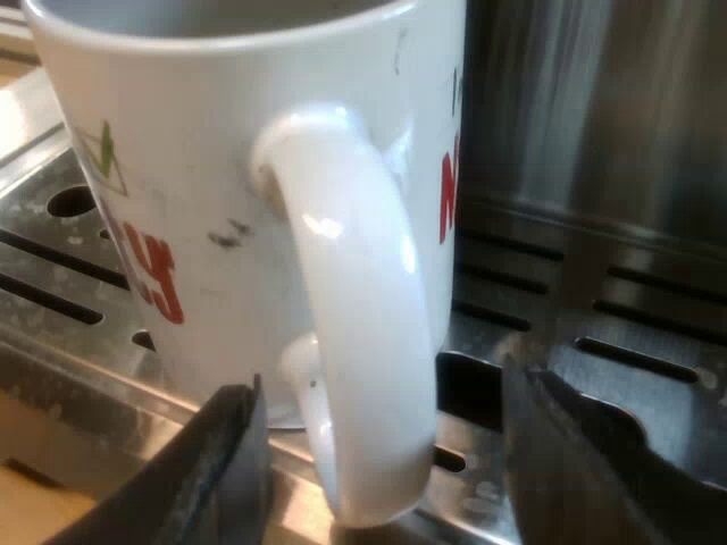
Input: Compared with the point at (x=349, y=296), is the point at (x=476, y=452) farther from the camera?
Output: yes
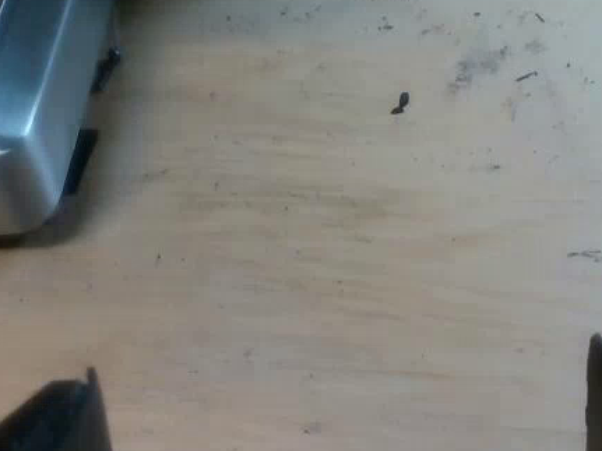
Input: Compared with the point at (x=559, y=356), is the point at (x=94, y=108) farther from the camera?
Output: yes
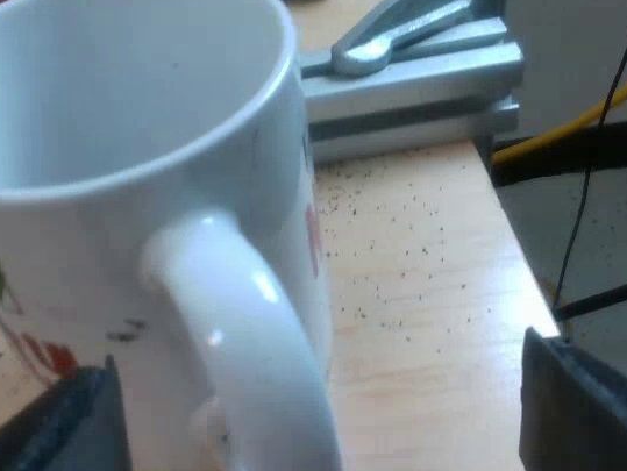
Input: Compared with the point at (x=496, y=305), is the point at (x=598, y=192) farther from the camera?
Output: yes
